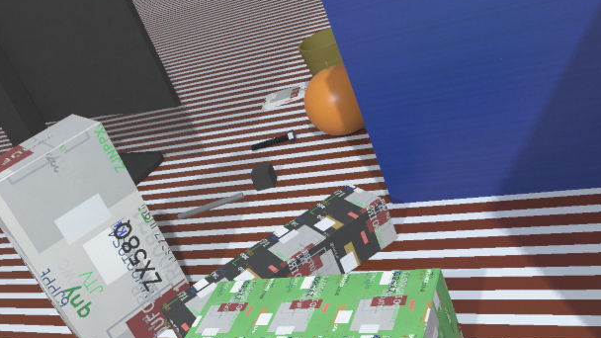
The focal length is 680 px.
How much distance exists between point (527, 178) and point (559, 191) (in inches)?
1.03

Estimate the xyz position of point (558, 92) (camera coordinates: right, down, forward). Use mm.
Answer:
(184, -55, 490)

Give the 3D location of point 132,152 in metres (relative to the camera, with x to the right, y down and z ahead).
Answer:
(-0.233, -0.023, 0.934)

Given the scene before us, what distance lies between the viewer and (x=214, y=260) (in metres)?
0.625

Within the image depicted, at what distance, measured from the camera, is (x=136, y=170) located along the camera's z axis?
86.9 centimetres

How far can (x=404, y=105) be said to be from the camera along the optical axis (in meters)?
0.542

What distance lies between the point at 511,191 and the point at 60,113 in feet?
1.763

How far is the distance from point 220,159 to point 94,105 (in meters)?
0.162

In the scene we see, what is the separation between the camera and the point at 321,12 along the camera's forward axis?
4.123ft

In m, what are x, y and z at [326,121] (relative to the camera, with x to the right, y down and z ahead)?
(0.028, -0.051, 0.727)

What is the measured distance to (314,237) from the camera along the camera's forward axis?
0.521 m

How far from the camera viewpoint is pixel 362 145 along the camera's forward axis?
0.723 metres

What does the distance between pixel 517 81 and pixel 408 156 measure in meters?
0.111

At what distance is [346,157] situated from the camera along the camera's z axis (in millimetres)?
712

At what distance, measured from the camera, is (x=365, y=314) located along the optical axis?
1.255ft

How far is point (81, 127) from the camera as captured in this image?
49.7 cm
